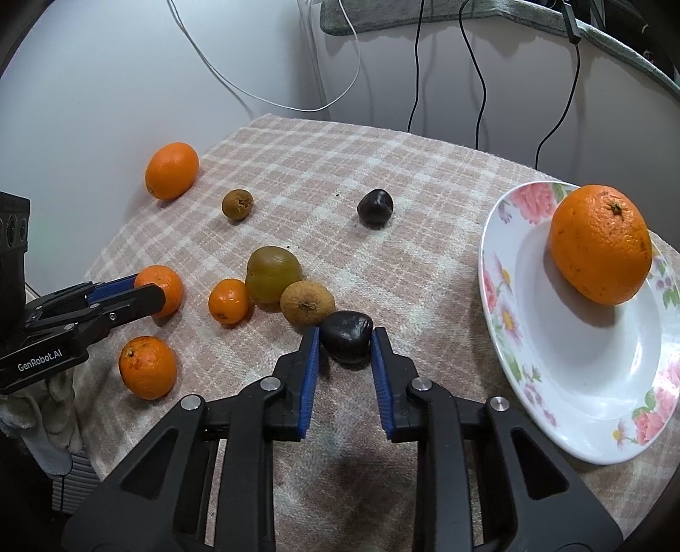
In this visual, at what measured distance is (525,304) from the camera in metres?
0.111

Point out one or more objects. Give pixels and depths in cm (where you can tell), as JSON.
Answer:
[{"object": "green-brown fruit", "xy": [272, 274], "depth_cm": 13.5}, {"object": "brown kiwi", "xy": [306, 302], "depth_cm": 12.3}, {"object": "flowered white plate", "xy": [586, 374]}, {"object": "small tangerine", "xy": [228, 300], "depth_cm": 13.2}, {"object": "dark fruit", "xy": [374, 207], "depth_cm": 16.4}]

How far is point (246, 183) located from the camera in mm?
241

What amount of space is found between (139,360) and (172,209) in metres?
0.202

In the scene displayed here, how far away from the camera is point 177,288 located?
6.00 inches

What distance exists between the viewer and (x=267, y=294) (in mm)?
137

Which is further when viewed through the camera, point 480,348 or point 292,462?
point 480,348

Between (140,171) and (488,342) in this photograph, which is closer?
(488,342)

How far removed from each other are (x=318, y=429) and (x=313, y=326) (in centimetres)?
5.1

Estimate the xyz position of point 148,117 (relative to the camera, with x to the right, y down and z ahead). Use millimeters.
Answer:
(-255, -199, 230)

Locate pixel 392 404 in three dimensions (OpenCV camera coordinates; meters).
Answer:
(0.015, 0.041, 0.071)

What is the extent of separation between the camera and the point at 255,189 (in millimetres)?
231

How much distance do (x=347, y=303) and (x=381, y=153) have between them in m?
0.158

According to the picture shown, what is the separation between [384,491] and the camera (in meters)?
0.080

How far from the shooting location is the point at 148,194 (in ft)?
0.920

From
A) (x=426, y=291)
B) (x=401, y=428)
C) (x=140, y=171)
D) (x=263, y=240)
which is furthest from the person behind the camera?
(x=140, y=171)

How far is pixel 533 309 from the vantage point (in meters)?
0.112

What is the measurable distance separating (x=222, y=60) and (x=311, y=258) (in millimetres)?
362
